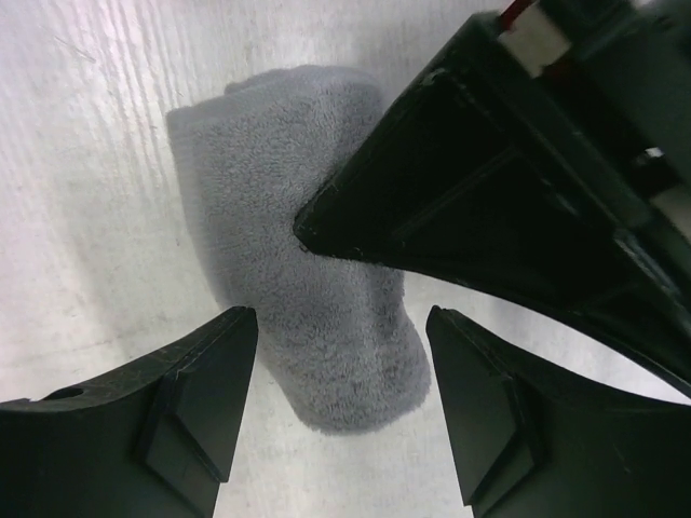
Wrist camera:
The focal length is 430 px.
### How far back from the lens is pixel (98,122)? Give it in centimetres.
roughly 15.7 cm

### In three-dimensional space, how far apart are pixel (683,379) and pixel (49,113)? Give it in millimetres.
roughly 207 mm

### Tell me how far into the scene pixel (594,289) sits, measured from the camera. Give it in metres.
roughly 0.096 m

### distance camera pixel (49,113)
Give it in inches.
roughly 6.0 in

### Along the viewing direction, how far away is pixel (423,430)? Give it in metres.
roughly 0.235 m

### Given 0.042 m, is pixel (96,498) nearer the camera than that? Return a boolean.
false

